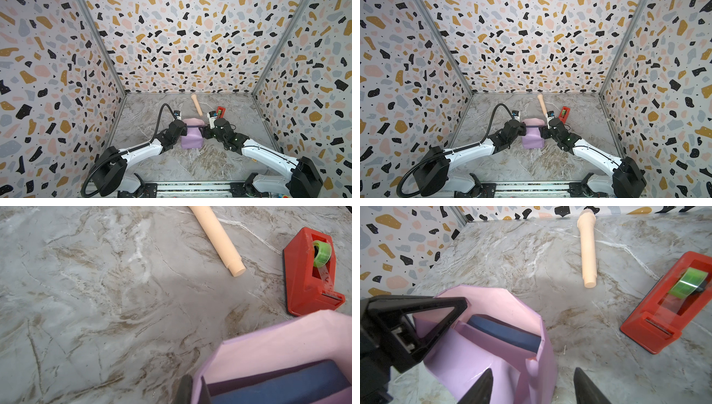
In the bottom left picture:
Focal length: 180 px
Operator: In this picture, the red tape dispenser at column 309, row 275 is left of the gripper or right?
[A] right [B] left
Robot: [A] right
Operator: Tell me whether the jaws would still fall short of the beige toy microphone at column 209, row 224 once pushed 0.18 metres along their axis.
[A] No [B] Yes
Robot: [B] Yes
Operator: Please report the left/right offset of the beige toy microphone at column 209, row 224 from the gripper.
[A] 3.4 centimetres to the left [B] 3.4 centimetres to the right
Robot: [B] 3.4 centimetres to the right
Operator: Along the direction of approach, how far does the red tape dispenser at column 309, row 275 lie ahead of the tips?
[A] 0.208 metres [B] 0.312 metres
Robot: [A] 0.208 metres
